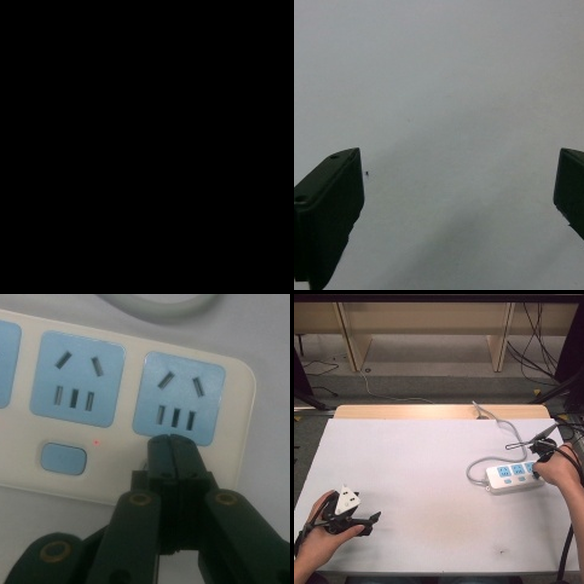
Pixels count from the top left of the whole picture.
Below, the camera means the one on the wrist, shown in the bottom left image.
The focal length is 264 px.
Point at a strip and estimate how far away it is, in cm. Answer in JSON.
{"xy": [71, 444], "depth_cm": 10.5}
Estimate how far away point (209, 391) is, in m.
0.108
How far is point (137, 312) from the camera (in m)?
0.131
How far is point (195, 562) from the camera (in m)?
0.141
